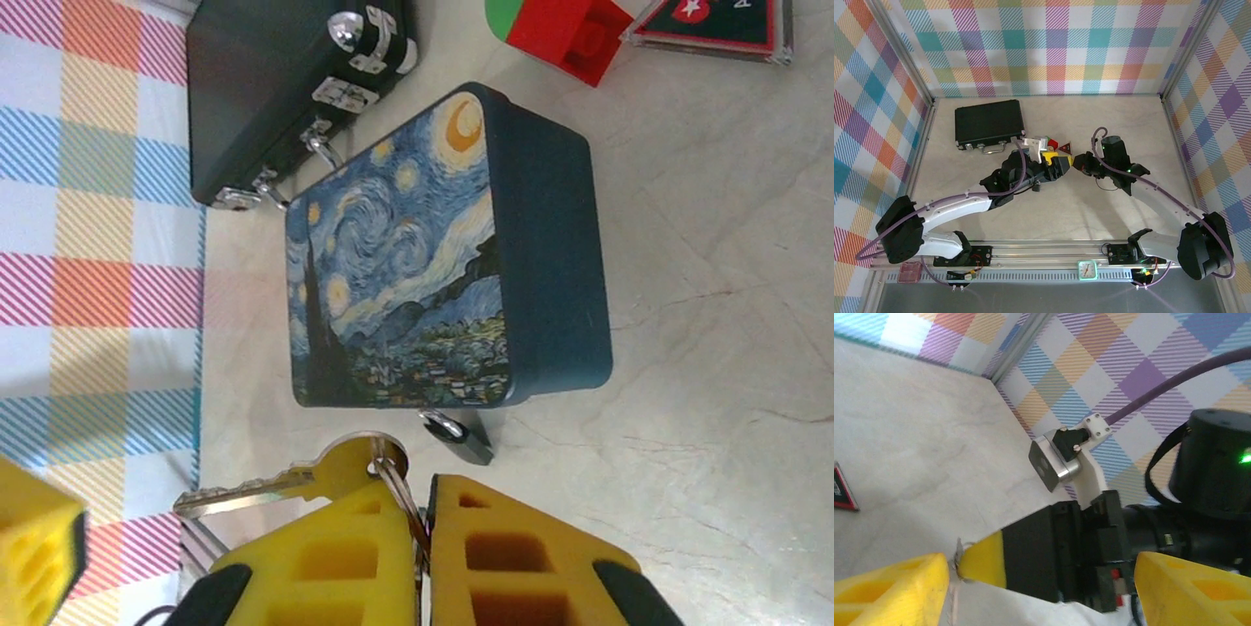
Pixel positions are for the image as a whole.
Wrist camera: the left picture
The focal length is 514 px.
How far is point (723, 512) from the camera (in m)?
0.20
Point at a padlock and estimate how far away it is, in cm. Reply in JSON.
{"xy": [458, 437], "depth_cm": 27.0}
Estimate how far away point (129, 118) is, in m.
0.69
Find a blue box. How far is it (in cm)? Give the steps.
Position in the image: (431, 250)
Endpoints: (437, 102), (454, 407)
Span in pixels = sqrt((454 - 437)**2 + (407 - 102)**2) = 305 px
Actual span ~ 12.7 cm
Depth = focal length * actual span / span in pixels = 514 * 12.7 / 305 = 21.4 cm
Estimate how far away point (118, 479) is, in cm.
68.0
